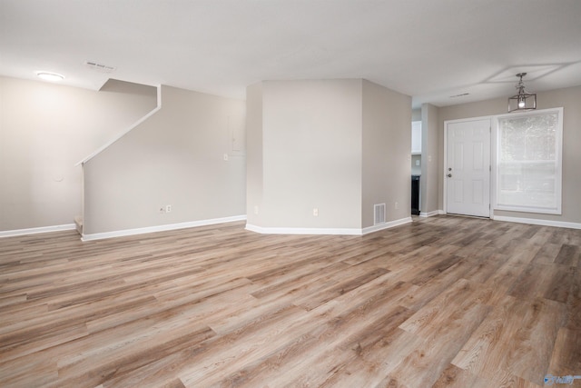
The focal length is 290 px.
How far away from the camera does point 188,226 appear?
17.1 feet

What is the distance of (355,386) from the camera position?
4.28ft

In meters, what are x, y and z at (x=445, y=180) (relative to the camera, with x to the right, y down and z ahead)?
(3.53, -0.31, 6.57)

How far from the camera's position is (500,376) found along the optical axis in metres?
1.37

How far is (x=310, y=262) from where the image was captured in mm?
3137

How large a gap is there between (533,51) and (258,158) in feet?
12.6

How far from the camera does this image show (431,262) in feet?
10.2

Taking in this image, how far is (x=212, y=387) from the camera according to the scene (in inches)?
50.9

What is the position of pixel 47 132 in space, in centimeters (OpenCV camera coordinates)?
(-402, -102, 477)

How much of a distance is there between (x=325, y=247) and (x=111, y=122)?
15.1 ft

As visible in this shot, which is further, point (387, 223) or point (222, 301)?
point (387, 223)

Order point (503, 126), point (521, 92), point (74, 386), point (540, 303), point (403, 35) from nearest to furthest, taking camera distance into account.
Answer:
point (74, 386)
point (540, 303)
point (403, 35)
point (521, 92)
point (503, 126)

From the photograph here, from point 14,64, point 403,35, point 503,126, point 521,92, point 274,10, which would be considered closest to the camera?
point 274,10

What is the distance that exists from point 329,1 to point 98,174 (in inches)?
156

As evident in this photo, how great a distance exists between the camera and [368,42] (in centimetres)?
321

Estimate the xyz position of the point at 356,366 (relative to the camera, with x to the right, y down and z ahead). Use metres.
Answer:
(0.33, 0.86, 1.44)

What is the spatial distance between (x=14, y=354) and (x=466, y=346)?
2.47 m

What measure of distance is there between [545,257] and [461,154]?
3.51m

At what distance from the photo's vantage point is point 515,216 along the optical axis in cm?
564

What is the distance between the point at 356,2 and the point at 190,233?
12.8ft

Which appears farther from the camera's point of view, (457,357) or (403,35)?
(403,35)

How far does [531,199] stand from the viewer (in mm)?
5453

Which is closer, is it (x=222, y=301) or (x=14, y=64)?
(x=222, y=301)
